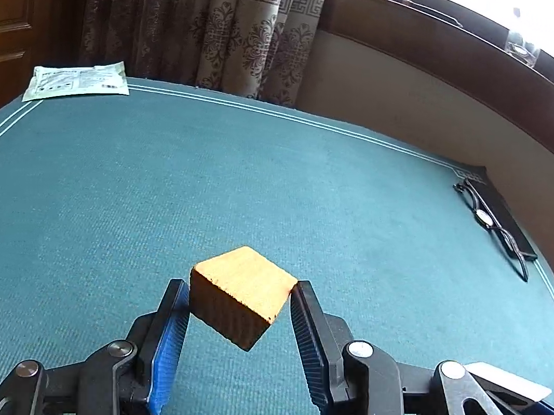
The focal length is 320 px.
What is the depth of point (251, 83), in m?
0.62
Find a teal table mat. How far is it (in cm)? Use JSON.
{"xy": [186, 185], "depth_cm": 27.0}
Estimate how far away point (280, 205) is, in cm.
27.7
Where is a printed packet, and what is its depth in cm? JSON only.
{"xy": [77, 81], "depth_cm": 37.6}
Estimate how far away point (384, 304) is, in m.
0.21
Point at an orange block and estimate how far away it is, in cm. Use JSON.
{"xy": [243, 299], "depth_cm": 9.1}
